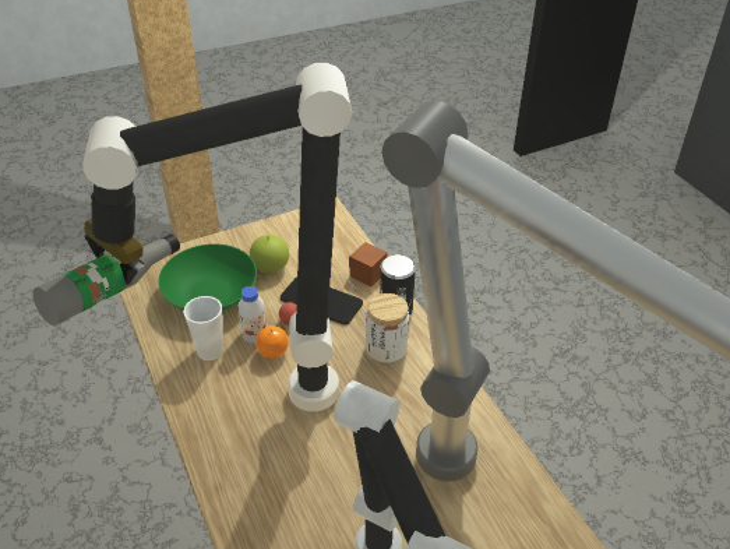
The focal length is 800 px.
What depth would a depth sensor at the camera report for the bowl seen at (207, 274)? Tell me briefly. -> 5.4 feet or so.
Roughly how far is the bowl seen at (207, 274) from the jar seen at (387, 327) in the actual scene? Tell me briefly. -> Somewhere around 1.4 feet.
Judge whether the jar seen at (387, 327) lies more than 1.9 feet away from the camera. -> Yep.
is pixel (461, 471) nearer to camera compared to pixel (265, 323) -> Yep.
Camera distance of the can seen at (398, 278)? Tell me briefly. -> Depth: 4.9 feet.
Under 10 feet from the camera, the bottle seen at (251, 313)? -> Yep.
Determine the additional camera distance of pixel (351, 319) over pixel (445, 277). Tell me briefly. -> Close to 1.7 feet.
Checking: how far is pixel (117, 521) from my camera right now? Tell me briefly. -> Maybe 7.5 feet.
